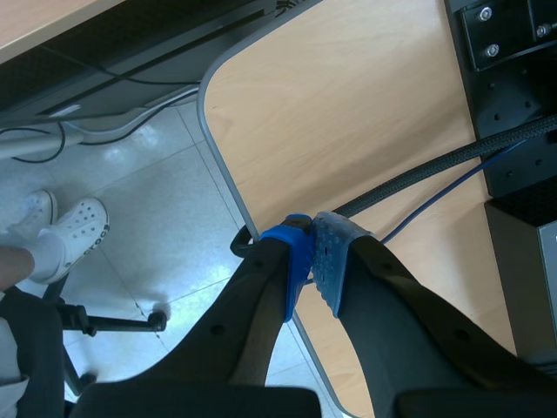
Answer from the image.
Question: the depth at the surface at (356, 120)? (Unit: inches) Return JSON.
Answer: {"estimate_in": 12.9}

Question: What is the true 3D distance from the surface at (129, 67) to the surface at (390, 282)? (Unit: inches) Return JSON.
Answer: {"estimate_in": 21.3}

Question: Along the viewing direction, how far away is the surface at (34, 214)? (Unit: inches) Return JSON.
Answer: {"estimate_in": 38.1}

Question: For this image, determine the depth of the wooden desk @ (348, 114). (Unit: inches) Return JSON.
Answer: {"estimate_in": 12.8}

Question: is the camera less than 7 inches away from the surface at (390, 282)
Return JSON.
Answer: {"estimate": true}

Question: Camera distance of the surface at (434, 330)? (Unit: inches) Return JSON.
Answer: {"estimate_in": 2.6}

